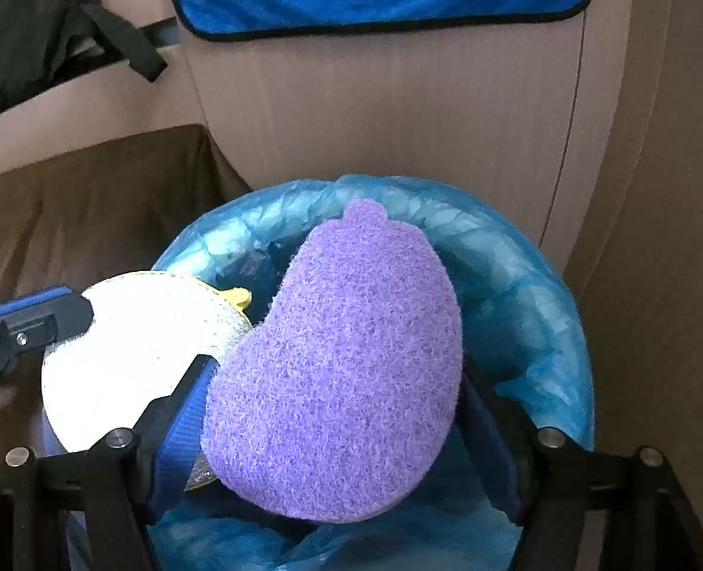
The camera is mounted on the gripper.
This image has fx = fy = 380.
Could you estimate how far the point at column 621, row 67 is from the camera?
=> 24.1 cm from the camera.
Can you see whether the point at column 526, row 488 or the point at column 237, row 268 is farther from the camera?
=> The point at column 237, row 268 sits farther back.
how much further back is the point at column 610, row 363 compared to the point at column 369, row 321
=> Something like 20.6 cm.
